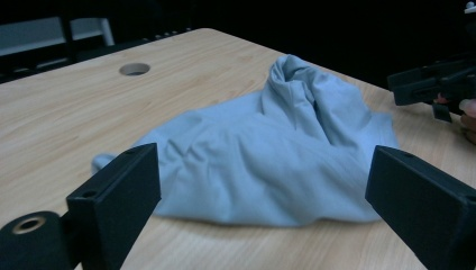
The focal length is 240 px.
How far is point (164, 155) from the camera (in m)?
0.229
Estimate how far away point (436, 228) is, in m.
0.066
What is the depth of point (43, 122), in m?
0.291
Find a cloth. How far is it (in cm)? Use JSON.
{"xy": [266, 153], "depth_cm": 20.2}
